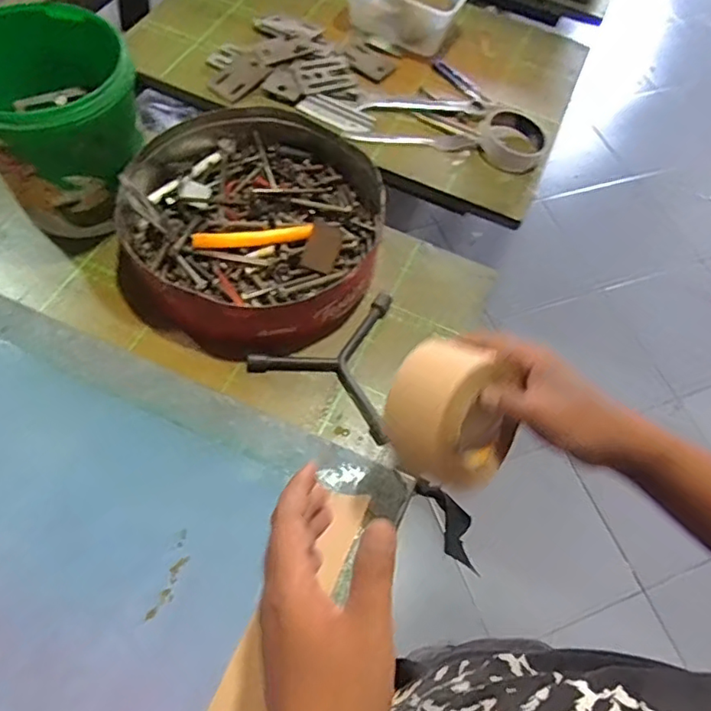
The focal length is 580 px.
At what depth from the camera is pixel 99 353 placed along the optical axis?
0.52 m

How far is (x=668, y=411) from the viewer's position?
1.69 m

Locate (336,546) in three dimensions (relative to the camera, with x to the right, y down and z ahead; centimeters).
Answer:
(-1.5, 15.1, 45.8)

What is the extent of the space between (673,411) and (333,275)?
4.773 ft

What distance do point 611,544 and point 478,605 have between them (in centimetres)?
35.2

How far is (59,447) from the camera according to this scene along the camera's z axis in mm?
478

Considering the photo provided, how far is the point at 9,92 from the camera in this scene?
60.4cm

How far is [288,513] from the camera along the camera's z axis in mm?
315

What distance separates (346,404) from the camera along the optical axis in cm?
55.8

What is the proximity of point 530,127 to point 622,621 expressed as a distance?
1180mm

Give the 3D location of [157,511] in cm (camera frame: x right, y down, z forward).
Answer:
(-15.8, 12.5, 46.2)

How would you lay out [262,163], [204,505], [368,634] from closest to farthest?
[368,634], [204,505], [262,163]

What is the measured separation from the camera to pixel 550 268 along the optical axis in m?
1.95

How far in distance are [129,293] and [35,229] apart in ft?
0.44

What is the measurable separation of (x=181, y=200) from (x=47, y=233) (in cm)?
14.5

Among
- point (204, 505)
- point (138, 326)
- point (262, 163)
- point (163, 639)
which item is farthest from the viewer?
point (262, 163)

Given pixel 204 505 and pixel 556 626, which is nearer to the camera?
pixel 204 505

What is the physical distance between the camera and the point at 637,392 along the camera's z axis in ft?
5.59

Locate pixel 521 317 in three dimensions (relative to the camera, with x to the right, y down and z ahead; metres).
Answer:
(0.560, -0.128, 1.961)

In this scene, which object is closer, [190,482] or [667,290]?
[190,482]

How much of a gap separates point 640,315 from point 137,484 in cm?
168.6

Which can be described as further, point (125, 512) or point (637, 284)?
point (637, 284)

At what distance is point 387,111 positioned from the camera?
76.3cm
